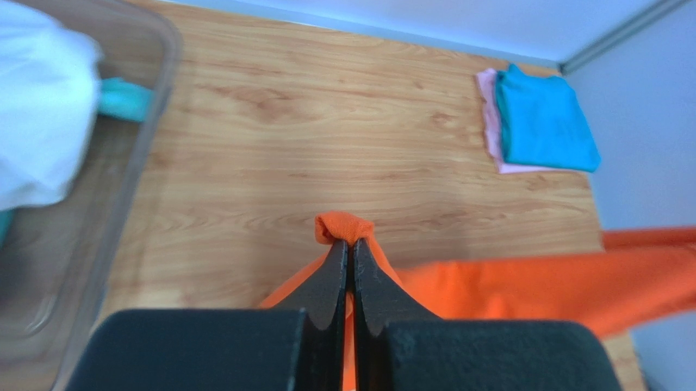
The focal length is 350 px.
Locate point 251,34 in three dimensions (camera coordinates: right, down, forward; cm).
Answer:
(-15.5, -25.1, 53.6)

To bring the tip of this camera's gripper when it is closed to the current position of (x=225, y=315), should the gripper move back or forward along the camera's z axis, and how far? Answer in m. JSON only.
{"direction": "back", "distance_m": 0.116}

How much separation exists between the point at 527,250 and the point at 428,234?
0.691 feet

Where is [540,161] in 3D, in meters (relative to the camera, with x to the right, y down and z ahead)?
(0.344, -0.069, 0.644)

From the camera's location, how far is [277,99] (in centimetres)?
52.5

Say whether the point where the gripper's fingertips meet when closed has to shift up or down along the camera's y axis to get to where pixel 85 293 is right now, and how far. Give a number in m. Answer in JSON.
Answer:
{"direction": "down", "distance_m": 0.084}

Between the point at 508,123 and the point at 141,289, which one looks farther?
the point at 508,123

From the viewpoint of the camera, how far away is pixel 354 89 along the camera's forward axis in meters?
0.582

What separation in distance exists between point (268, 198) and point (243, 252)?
80 millimetres

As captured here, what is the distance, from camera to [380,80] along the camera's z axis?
60.7 centimetres

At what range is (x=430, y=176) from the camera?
23.48 inches

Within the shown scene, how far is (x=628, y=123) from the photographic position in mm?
715

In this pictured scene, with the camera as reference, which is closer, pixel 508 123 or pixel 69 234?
pixel 69 234

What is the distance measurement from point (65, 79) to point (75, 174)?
0.363ft

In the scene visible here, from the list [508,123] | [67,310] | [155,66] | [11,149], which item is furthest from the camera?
[508,123]

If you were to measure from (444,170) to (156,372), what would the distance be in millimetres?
611

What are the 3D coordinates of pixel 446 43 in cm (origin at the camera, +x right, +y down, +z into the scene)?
(18.4, -30.7, 69.0)

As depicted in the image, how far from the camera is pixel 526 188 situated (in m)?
0.674

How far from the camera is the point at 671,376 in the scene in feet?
2.122

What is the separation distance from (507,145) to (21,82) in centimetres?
65.3

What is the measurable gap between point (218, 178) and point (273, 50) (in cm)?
22.4

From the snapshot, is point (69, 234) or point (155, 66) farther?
point (155, 66)

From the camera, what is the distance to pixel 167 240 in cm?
42.5

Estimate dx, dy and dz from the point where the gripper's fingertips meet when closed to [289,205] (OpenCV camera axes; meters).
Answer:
(-0.088, -0.010, 0.343)

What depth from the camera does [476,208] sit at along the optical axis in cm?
61.7

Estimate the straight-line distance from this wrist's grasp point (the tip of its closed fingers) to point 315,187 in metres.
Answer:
0.371

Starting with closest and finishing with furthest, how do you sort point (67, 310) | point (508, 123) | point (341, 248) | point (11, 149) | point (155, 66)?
point (341, 248)
point (11, 149)
point (67, 310)
point (155, 66)
point (508, 123)
